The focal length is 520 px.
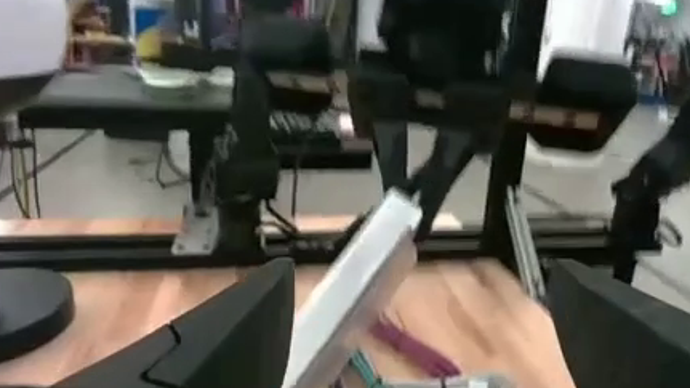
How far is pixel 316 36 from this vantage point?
0.26m

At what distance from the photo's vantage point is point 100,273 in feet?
2.21

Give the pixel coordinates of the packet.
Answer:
[351, 291]

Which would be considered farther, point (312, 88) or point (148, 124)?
point (148, 124)

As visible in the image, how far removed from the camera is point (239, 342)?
7.5 centimetres

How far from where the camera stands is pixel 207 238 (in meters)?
0.70

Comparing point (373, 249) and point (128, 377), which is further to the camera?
point (373, 249)

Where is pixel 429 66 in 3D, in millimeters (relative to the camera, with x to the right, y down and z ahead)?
(40, -59, 239)

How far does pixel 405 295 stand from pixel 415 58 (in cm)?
44.6

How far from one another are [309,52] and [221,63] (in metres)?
0.90

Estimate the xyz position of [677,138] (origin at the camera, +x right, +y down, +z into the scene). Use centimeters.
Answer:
(47.7, -7.9, 70.9)

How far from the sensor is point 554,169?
362.7cm

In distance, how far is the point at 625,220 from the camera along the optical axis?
753 millimetres

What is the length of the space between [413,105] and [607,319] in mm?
174

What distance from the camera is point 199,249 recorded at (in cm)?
68.9

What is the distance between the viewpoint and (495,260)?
745 mm

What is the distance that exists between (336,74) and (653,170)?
2.073 ft

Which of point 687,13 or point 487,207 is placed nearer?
point 487,207
